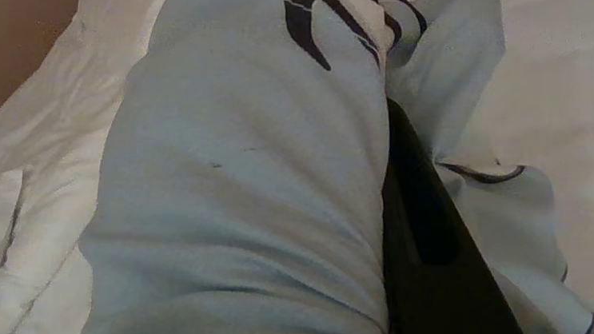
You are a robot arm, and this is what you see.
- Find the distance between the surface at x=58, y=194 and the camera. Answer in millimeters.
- Maybe 1153 millimeters.
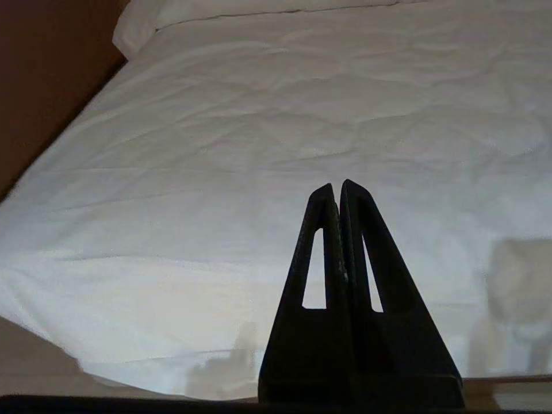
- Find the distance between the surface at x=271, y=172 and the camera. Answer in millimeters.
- Maybe 522 millimeters.
